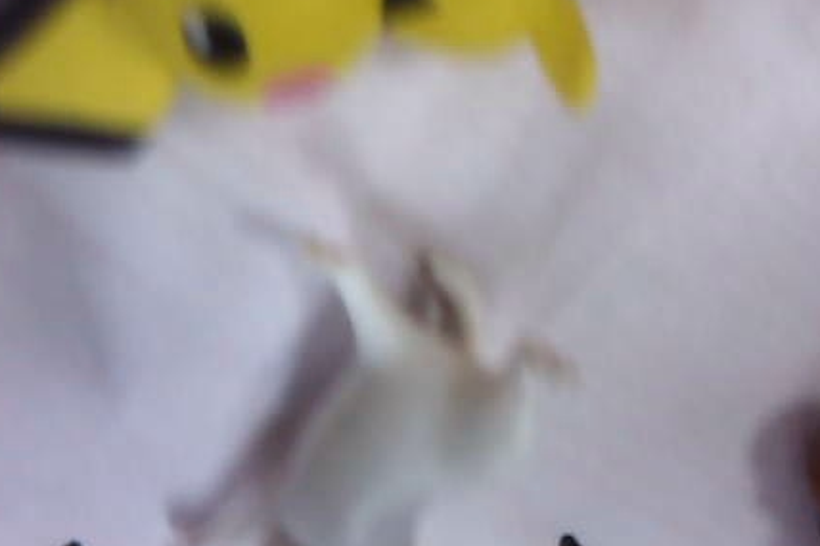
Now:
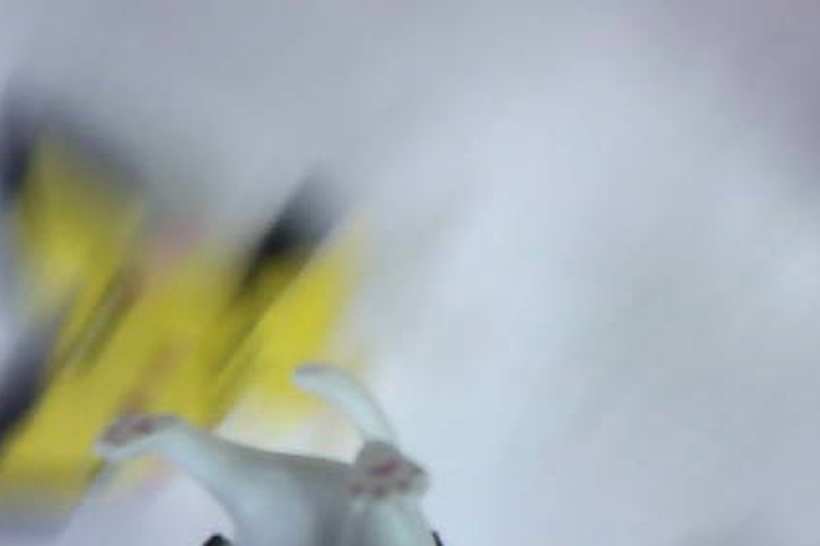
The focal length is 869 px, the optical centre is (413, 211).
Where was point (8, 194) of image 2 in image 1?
out of view
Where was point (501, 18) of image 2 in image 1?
out of view
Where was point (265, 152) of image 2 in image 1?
out of view
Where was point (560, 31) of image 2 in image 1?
out of view
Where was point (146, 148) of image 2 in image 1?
out of view
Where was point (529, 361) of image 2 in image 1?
[772, 55]
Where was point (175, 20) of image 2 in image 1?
out of view
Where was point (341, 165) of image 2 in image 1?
out of view
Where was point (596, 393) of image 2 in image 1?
out of view
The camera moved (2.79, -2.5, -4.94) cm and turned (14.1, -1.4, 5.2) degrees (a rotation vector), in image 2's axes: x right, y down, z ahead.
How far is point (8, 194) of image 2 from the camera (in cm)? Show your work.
In image 1: out of view, so can't triangulate
Estimated depth ≈ 15.6 cm
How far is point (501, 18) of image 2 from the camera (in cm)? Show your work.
In image 1: out of view, so can't triangulate
Estimated depth ≈ 16.2 cm
